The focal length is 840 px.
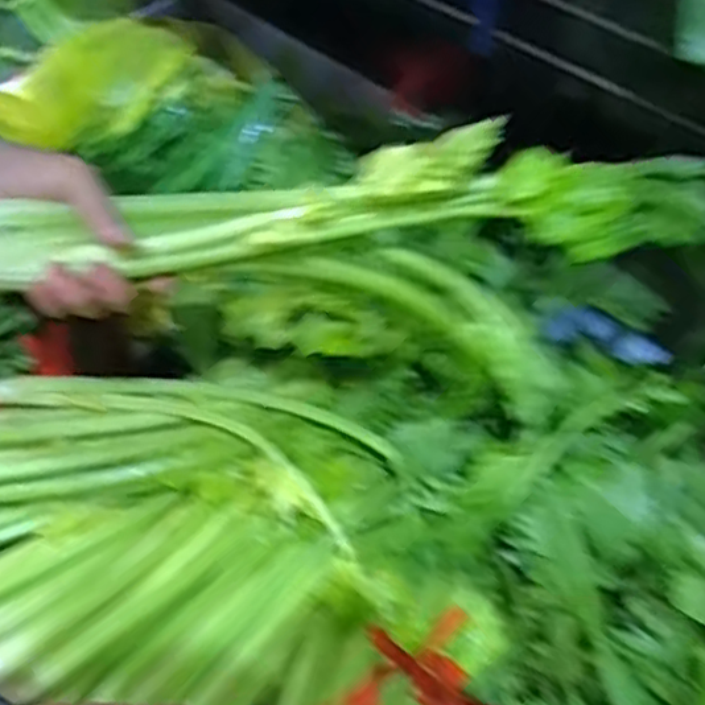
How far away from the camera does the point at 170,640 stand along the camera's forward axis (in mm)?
576

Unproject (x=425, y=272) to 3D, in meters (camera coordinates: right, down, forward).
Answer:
(0.046, -0.050, 0.539)

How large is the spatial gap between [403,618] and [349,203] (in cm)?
29.2

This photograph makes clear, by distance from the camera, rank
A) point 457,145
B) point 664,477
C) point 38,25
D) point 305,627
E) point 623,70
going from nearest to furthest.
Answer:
point 664,477, point 457,145, point 623,70, point 305,627, point 38,25

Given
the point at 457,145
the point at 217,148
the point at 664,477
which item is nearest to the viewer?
the point at 664,477

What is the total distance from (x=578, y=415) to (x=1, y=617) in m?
0.428

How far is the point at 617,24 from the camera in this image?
0.491 m

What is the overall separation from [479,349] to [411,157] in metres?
0.139

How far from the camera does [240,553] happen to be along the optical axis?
0.623 metres

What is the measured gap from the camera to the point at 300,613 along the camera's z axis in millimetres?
599

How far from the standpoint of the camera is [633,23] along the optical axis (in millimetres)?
488

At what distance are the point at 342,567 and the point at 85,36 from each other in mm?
749

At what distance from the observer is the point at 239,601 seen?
23.92 inches

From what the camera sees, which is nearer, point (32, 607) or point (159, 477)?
point (32, 607)

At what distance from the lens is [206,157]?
0.851 metres

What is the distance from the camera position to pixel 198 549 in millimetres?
611

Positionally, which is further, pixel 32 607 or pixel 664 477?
pixel 32 607

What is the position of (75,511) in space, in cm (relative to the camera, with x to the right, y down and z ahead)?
(-21.4, 12.3, 63.4)

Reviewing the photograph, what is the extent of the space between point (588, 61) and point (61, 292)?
1.095 ft

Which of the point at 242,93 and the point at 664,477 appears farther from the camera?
the point at 242,93

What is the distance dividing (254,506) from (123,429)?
122 millimetres

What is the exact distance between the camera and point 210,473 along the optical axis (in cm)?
64.2

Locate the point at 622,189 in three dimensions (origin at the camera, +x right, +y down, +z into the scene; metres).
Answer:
(0.152, -0.092, 0.492)
